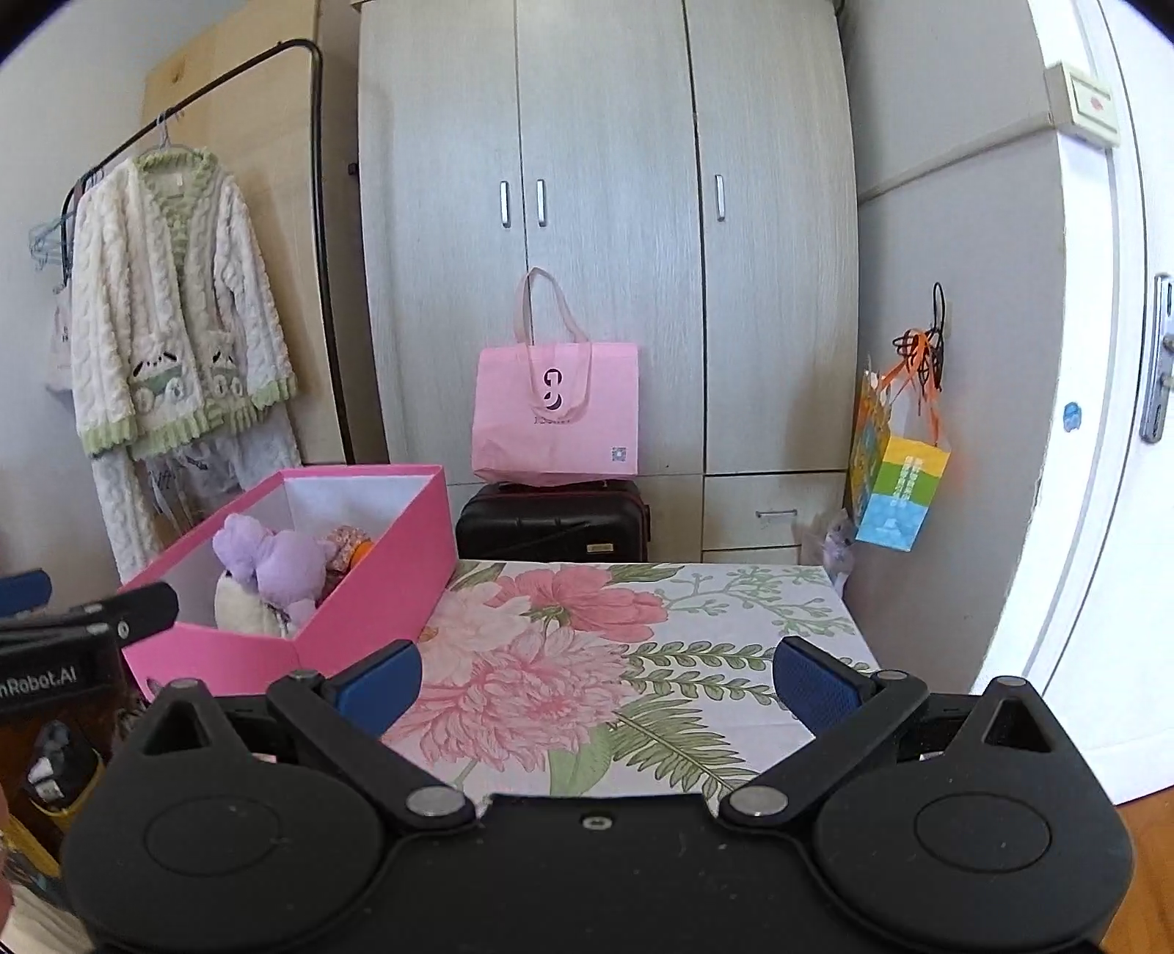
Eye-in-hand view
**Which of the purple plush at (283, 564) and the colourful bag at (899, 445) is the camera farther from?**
The colourful bag

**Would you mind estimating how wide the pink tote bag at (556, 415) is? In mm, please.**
309 millimetres

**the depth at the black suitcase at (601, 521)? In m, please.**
0.989 metres

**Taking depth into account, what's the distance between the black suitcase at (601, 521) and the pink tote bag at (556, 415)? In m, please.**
0.214 metres

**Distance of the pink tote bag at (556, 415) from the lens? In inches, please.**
39.7 inches

